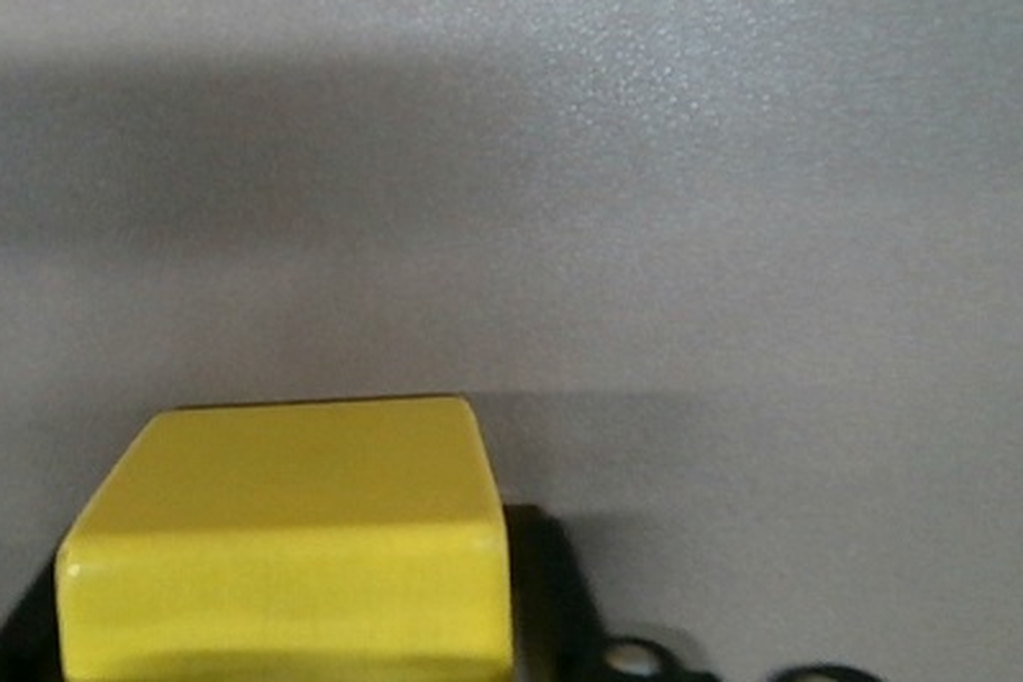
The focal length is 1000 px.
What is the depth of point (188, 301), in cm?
15.8
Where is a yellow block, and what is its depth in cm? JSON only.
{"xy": [283, 575], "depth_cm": 10.9}
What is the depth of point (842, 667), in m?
0.11
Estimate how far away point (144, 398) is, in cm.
16.0
